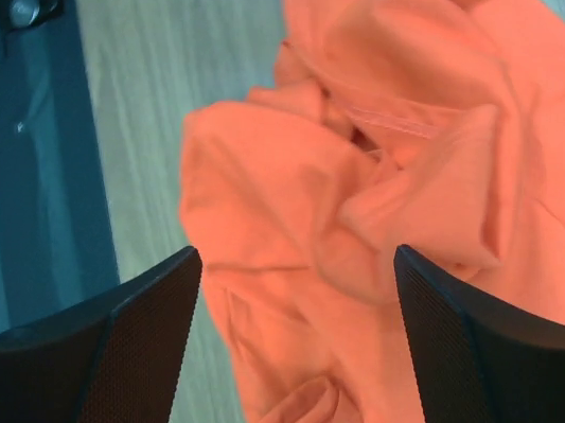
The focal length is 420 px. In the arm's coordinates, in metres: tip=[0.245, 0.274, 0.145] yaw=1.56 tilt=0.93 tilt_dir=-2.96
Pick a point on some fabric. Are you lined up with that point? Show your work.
Fabric: at (439, 119)
Going straight down, the gripper lands at: (337, 242)
Gap right in the image: about 0.053 m
Gap up in the image: about 0.065 m
Image right, in the arm's axes = (cos(yaw), sin(yaw)) = (cos(1.56), sin(1.56)) = (0.011, 1.000)
Image up, in the arm's axes = (-sin(yaw), cos(yaw)) = (-1.000, 0.011)
Move = gap right * image right + gap up * image up = 0.053 * (0.011, 1.000) + 0.065 * (-1.000, 0.011) = (-0.064, 0.054) m
Target = tip + move = (0.245, 0.274) + (-0.064, 0.054) = (0.181, 0.328) m
Distance to move = sqrt((-0.064)^2 + 0.054^2) = 0.084 m
Lined up (within 0.02 m)? 0.084 >= 0.02, so no
